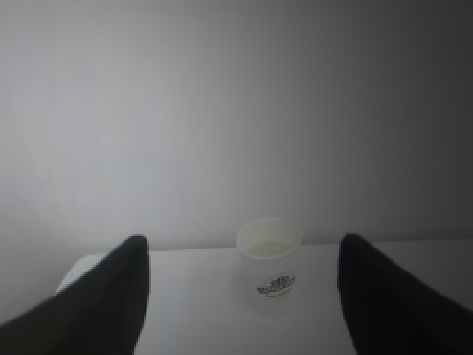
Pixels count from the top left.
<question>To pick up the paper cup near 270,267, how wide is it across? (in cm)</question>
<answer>7.4</answer>
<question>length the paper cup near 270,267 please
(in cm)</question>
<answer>12.9</answer>
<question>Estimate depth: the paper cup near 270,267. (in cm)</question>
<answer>44.3</answer>
